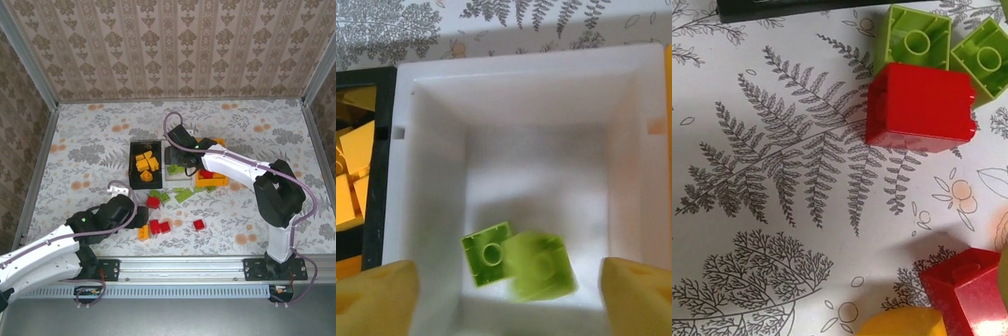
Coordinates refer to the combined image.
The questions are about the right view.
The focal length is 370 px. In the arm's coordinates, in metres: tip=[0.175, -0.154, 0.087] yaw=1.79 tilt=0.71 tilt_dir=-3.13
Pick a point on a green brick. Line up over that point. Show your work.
Green brick: at (917, 44)
Spot straight below the gripper: (786, 245)
Gap right in the picture ~ 0.063 m
Gap up in the picture ~ 0.096 m
Picture right, in the arm's axes = (cos(yaw), sin(yaw)) = (cos(1.79), sin(1.79)) = (-0.217, 0.976)
Picture up, in the arm's axes = (-sin(yaw), cos(yaw)) = (-0.976, -0.217)
Move = gap right * picture right + gap up * picture up = 0.063 * (-0.217, 0.976) + 0.096 * (-0.976, -0.217) = (-0.107, 0.041) m
Goal = tip + move = (0.175, -0.154) + (-0.107, 0.041) = (0.068, -0.113) m
Length of the move = sqrt((-0.107)**2 + 0.041**2) = 0.115 m
Lined up before the move (within 0.02 m)? 0.115 >= 0.02, so no
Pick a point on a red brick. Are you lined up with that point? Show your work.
Red brick: at (919, 107)
Spot straight below the gripper: (786, 245)
Gap right in the picture ~ 0.054 m
Gap up in the picture ~ 0.058 m
Picture right, in the arm's axes = (cos(yaw), sin(yaw)) = (cos(1.79), sin(1.79)) = (-0.217, 0.976)
Picture up, in the arm's axes = (-sin(yaw), cos(yaw)) = (-0.976, -0.217)
Move = gap right * picture right + gap up * picture up = 0.054 * (-0.217, 0.976) + 0.058 * (-0.976, -0.217) = (-0.068, 0.040) m
Goal = tip + move = (0.175, -0.154) + (-0.068, 0.040) = (0.107, -0.114) m
Length of the move = sqrt((-0.068)**2 + 0.040**2) = 0.079 m
Lined up (within 0.02 m)? 0.079 >= 0.02, so no
